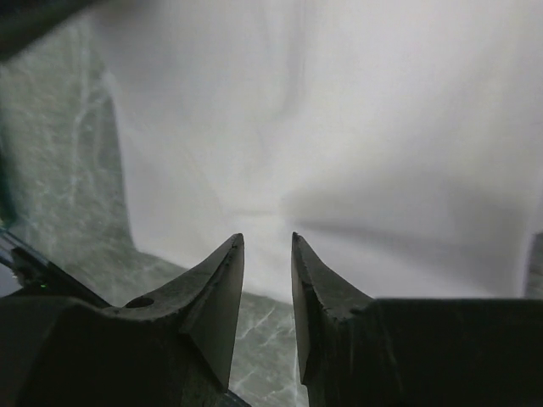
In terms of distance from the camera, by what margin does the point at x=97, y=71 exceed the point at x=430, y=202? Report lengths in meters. 0.085
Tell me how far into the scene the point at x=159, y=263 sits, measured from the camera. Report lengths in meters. 0.305
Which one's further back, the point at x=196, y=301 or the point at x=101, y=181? point at x=101, y=181
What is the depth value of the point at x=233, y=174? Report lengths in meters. 0.219
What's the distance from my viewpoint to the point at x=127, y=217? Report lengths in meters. 0.303
